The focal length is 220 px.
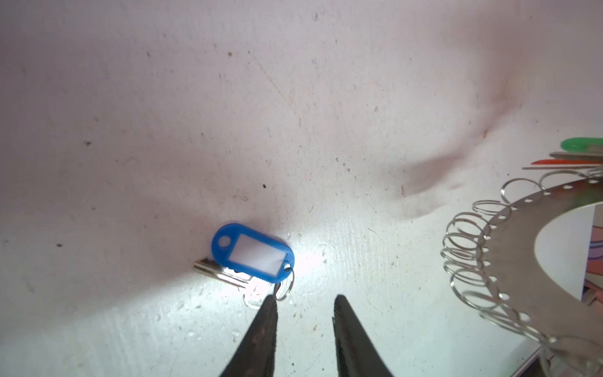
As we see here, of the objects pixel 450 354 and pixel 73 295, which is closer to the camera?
pixel 73 295

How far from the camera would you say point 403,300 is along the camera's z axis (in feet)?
0.604

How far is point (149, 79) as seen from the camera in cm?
9.5

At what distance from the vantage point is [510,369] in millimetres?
295

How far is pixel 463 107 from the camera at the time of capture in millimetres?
178

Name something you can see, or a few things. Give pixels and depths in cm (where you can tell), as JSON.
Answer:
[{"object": "keyring", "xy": [514, 227]}, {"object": "glossy blue plastic tag", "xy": [252, 253], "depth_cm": 12.4}, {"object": "key", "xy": [212, 269], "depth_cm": 11.7}]

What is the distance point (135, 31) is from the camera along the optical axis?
91mm

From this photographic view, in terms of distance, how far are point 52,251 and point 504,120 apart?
33.3cm

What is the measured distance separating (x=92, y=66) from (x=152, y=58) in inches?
0.84

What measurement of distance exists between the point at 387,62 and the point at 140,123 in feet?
0.477

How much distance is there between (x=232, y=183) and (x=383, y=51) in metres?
0.123

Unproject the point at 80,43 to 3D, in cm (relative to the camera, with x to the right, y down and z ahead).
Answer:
(-8.6, -5.3, 8.5)

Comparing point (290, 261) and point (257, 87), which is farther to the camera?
point (290, 261)

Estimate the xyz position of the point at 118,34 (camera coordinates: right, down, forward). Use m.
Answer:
(-0.074, -0.059, 0.089)

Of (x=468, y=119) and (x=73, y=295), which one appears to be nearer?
(x=73, y=295)

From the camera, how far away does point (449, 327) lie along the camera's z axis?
218mm

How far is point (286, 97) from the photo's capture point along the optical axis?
0.119 meters

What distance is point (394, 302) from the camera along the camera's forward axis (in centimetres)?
17.9
